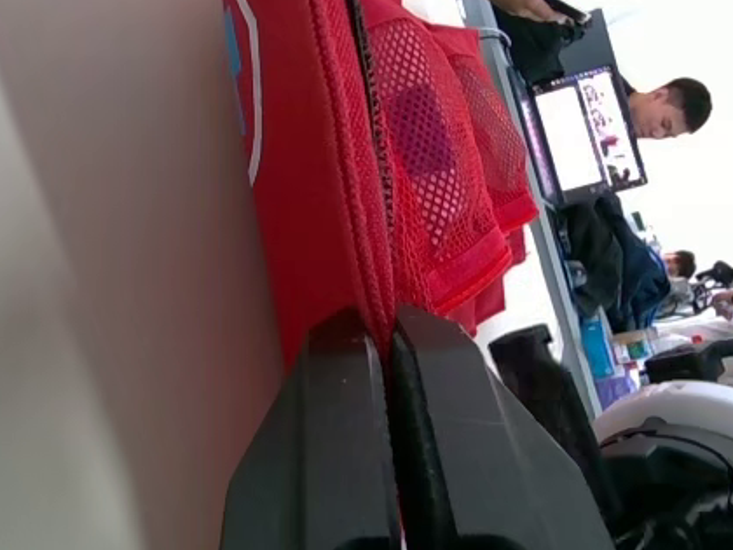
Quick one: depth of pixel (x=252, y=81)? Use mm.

Looks like 98 mm.

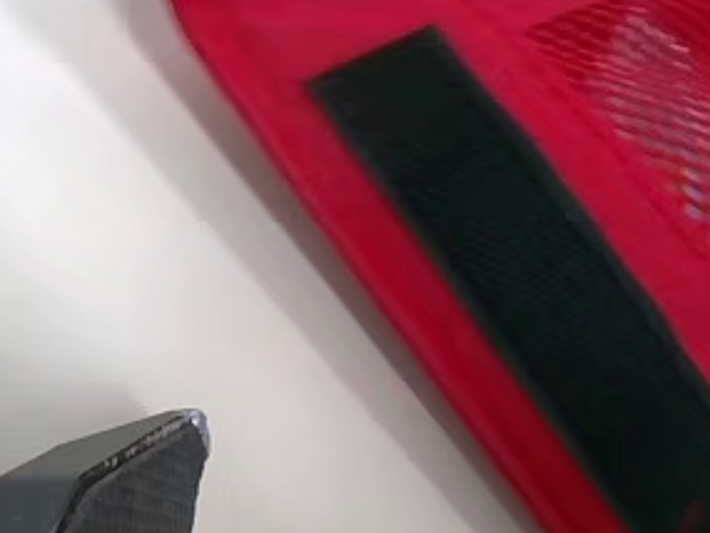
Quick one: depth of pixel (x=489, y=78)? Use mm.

Looks like 147 mm.

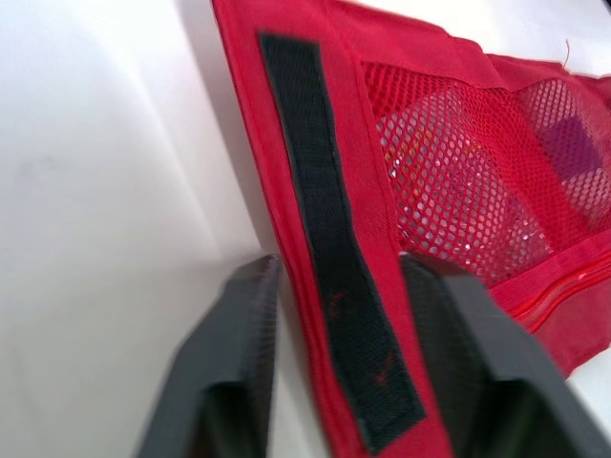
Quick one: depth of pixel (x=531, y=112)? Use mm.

Looks like 198 mm.

